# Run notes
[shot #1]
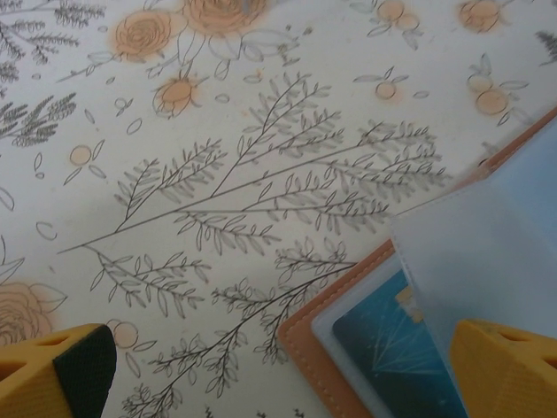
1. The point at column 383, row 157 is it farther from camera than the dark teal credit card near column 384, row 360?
yes
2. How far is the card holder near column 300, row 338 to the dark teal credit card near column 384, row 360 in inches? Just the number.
1.1
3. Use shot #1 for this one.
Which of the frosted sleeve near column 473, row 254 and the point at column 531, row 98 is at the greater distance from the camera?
point at column 531, row 98
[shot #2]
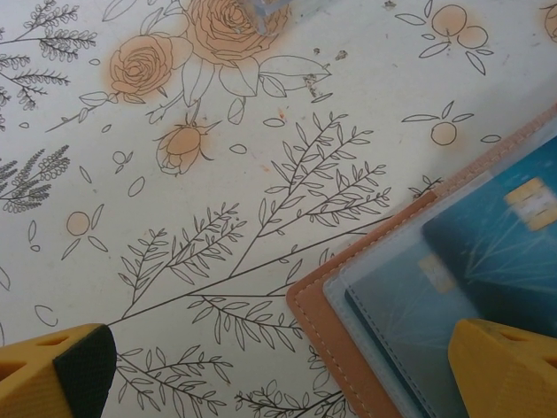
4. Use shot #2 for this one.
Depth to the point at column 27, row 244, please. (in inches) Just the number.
5.0
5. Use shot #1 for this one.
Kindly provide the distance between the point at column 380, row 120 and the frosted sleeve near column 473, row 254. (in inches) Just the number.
2.5
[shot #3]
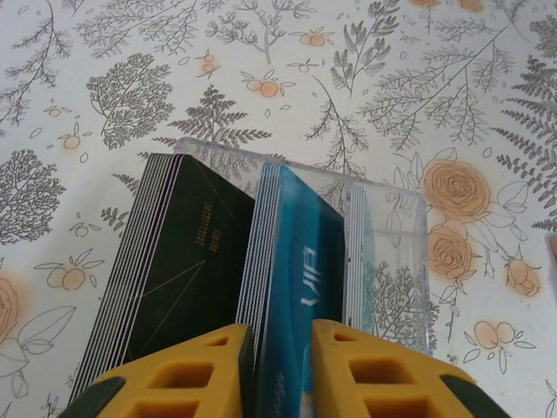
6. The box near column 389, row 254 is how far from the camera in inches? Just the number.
7.1
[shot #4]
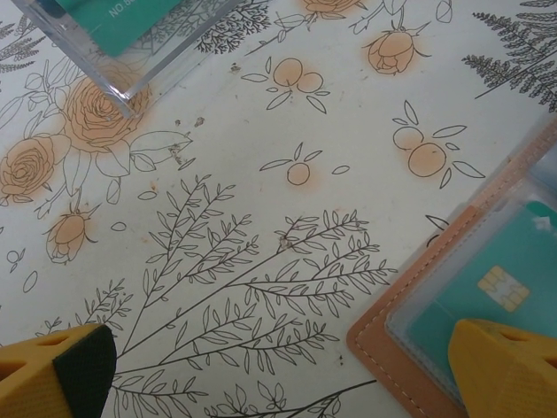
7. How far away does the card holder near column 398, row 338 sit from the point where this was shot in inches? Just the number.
4.0
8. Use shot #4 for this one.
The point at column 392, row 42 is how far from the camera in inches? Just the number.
5.1
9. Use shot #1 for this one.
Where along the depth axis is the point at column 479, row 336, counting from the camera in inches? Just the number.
3.2
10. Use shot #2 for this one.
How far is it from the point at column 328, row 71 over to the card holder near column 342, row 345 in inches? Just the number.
3.7
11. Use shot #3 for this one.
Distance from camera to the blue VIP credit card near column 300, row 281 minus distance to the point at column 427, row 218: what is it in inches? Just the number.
-2.9
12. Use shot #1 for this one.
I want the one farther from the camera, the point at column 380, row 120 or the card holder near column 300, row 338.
point at column 380, row 120
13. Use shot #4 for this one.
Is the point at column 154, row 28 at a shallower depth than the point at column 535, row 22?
no
